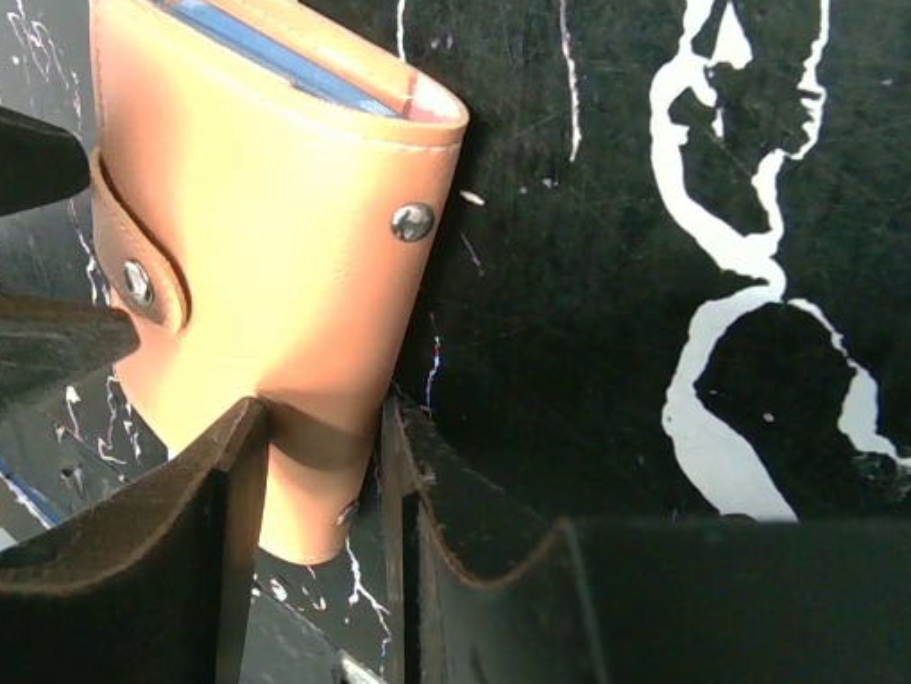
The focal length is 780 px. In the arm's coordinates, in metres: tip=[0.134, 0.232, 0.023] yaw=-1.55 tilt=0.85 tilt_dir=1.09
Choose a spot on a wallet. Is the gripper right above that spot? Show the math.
Wallet: at (267, 183)
Spot straight below the gripper: (320, 413)
Offset right in the picture: about -0.001 m
Offset up in the picture: about 0.048 m
Picture right, in the arm's axes = (cos(yaw), sin(yaw)) = (cos(-1.55), sin(-1.55)) = (0.021, -1.000)
Picture up, in the arm's axes = (-sin(yaw), cos(yaw)) = (1.000, 0.021)
Move = offset right * picture right + offset up * picture up = -0.001 * (0.021, -1.000) + 0.048 * (1.000, 0.021) = (0.048, 0.002) m
Goal = tip + move = (0.134, 0.232) + (0.048, 0.002) = (0.182, 0.234) m
Length of the move = sqrt(0.048^2 + 0.002^2) = 0.048 m
Lined up (within 0.02 m)? 0.048 >= 0.02, so no
